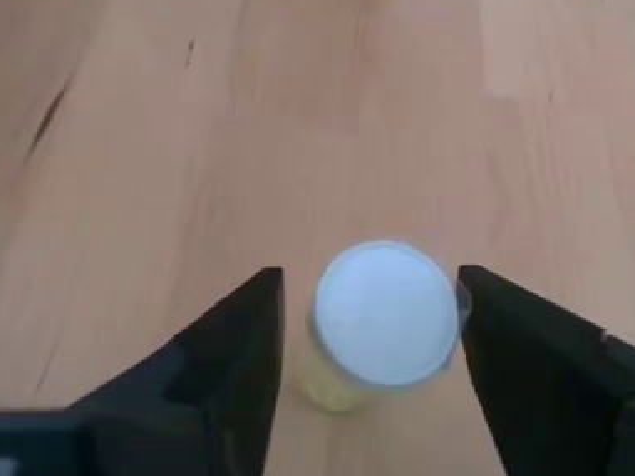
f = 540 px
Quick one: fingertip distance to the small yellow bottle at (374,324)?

20 mm.

